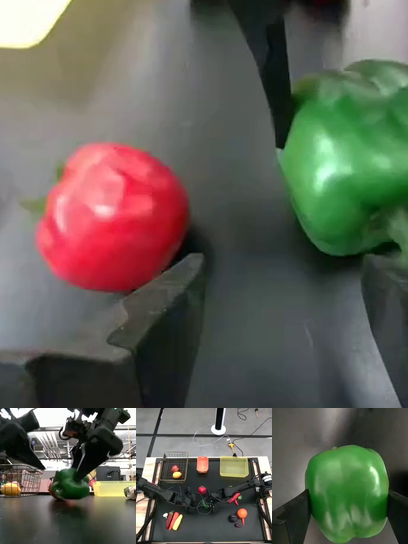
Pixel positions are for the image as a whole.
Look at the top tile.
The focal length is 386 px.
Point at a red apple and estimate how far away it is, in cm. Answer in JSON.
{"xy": [112, 217], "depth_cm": 15.5}
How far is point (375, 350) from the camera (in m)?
0.172
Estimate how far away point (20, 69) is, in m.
0.310
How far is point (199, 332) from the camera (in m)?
0.097
